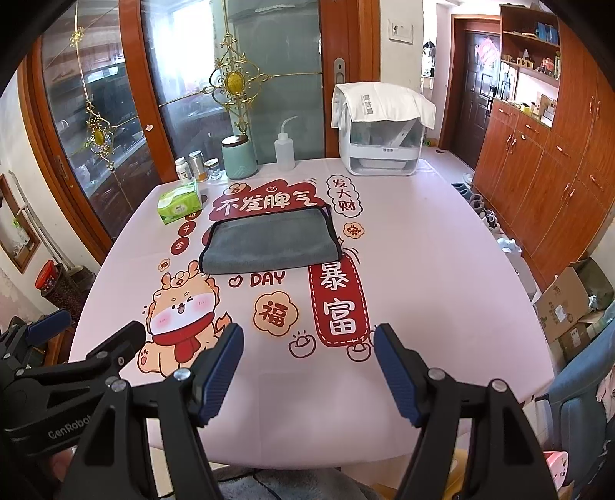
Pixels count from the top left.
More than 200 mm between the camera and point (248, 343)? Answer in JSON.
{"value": true}

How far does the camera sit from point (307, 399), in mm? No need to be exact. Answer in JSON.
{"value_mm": 316}

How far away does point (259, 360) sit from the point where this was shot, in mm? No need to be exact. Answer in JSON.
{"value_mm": 359}

